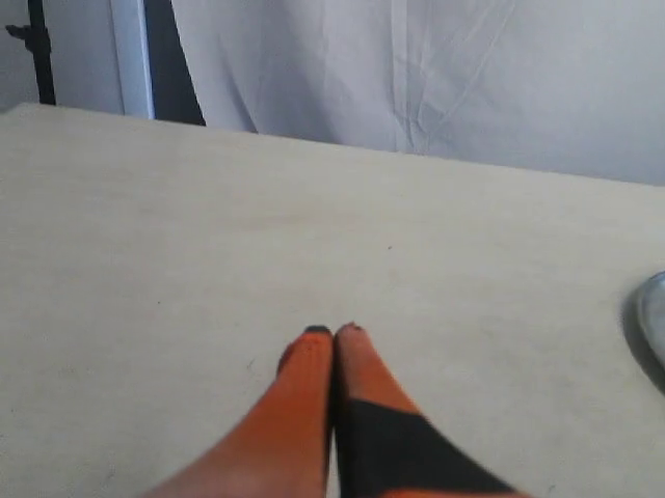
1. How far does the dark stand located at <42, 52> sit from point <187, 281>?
about 53.4 centimeters
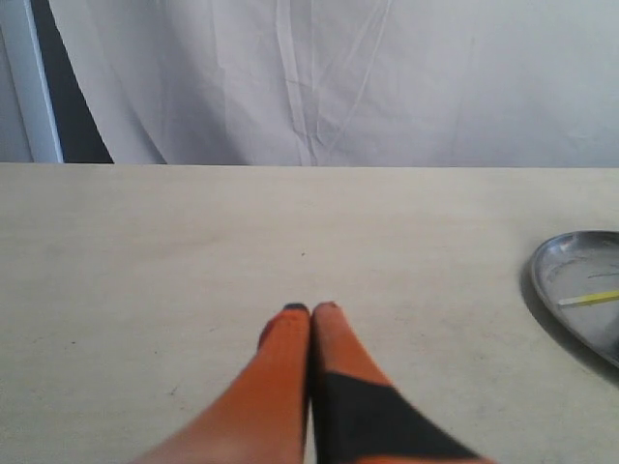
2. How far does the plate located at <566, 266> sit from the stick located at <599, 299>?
about 5.1 centimeters
